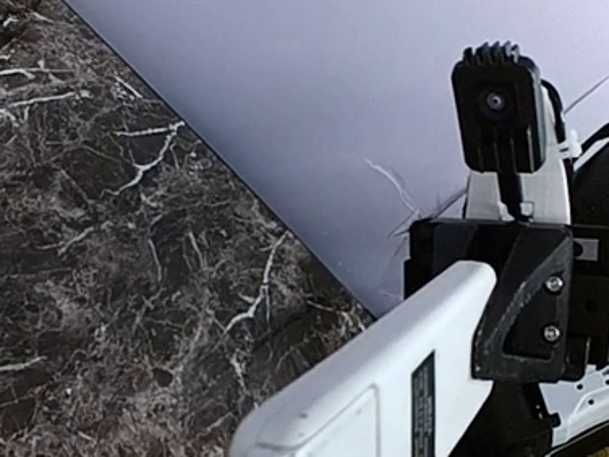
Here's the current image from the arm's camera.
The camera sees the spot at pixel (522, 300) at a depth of 19.0 centimeters.
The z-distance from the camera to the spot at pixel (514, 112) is 21.2 centimeters.
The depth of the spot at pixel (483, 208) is 25.6 centimeters.
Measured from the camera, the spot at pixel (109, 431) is 32.4 centimeters away.
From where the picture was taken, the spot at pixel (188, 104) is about 69.3 centimeters away.
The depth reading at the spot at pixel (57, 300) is 35.8 centimeters.
